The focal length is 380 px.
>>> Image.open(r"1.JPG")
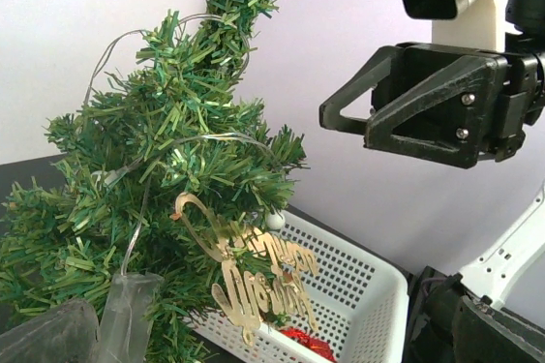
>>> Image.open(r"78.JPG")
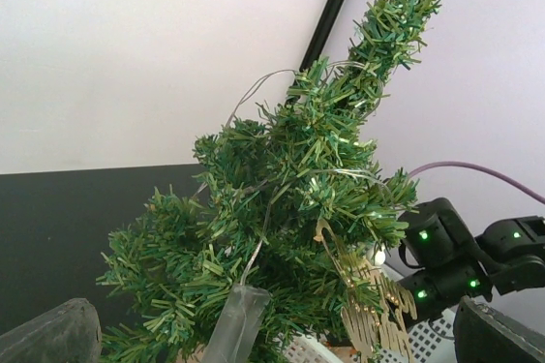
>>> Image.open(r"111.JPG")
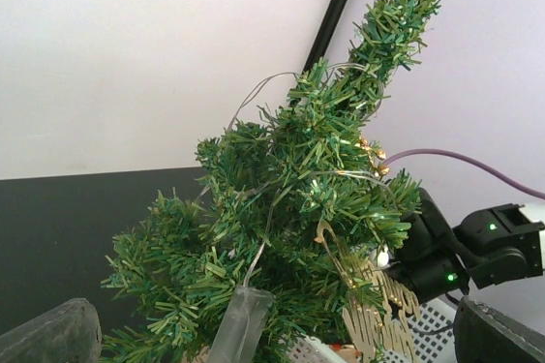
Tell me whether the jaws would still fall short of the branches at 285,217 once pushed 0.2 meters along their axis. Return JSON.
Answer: {"estimate": false}
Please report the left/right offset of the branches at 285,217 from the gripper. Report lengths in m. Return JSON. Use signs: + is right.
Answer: {"right_m": 0.003}
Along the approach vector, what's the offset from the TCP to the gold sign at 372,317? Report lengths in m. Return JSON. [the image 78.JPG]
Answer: {"estimate_m": 0.094}
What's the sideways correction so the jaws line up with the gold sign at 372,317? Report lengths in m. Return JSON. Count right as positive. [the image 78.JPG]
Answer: {"right_m": 0.053}
